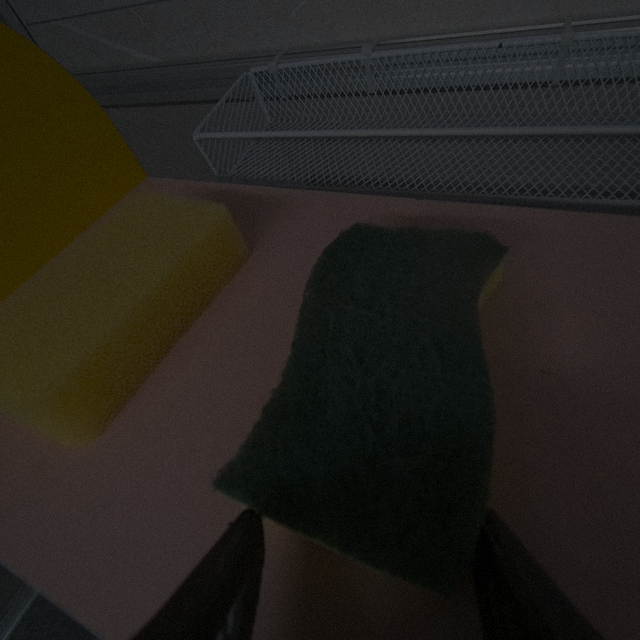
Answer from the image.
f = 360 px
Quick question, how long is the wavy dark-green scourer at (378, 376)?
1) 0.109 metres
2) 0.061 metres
1)
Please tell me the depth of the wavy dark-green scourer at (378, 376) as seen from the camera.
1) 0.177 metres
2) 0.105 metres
2)
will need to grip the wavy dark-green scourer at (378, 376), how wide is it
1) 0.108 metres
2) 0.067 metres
2)
